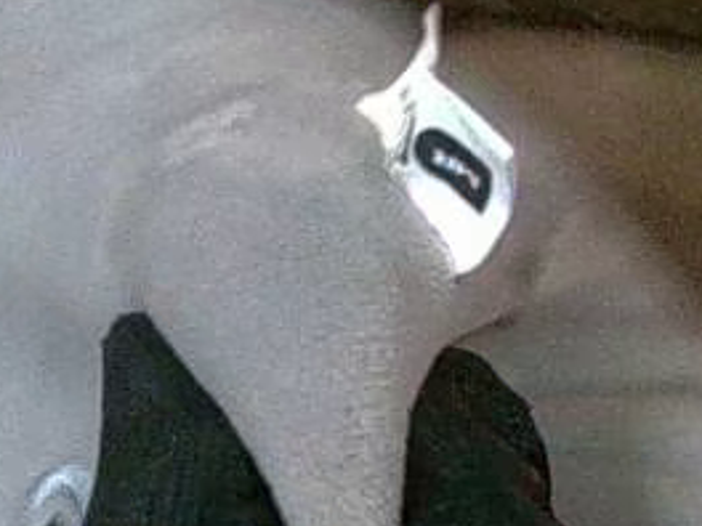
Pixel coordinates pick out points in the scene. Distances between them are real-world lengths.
est. distance the spot at [272, 362] to the spot at [182, 288] = 1 centimeter
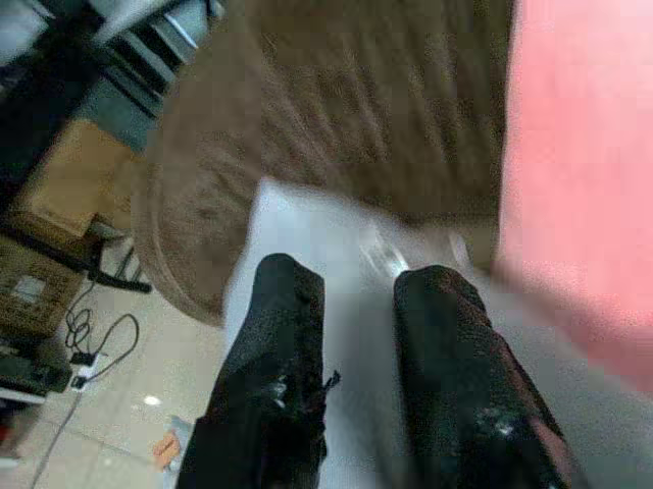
est. distance the spot at [360, 151] to the spot at [536, 211] = 29 centimeters
